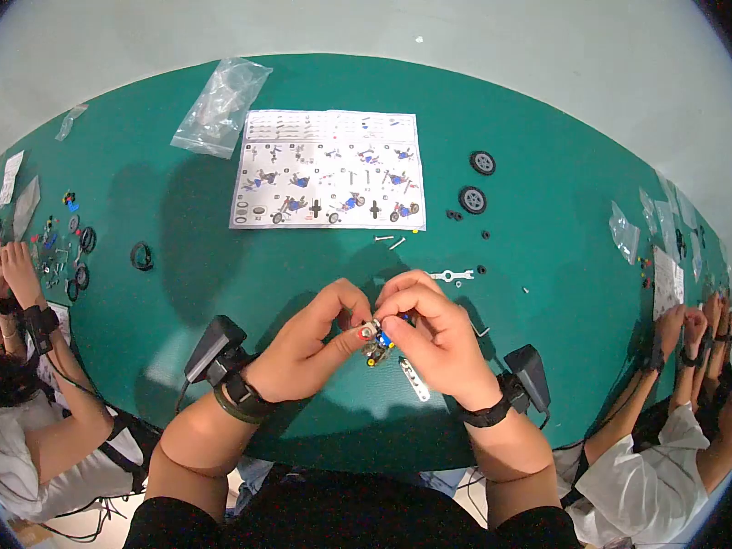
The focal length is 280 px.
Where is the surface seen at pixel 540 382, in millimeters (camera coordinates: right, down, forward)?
(165, 102, 215)

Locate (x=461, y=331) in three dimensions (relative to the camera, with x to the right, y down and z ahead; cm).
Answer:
(7.6, 4.6, 21.4)

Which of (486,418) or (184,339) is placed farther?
(184,339)

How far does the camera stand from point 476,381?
0.711 feet

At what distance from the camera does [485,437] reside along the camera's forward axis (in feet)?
0.78

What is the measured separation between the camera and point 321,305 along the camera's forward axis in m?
0.21

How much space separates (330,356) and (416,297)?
8.2cm

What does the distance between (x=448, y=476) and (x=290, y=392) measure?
40.3 cm

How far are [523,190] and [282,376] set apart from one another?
377 millimetres

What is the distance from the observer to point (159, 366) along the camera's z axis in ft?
0.90

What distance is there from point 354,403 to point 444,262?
7.58 inches

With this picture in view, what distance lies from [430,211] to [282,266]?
0.18 meters

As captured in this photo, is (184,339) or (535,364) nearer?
(535,364)

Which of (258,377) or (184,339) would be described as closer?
(258,377)

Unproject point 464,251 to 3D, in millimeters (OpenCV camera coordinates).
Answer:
(120, -27, 328)

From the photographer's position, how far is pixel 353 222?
0.32 m

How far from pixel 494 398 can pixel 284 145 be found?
367 millimetres

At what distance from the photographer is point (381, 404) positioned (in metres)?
0.30

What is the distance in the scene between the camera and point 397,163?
1.094ft

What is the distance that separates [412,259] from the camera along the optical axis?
12.64 inches

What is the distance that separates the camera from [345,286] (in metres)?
0.22
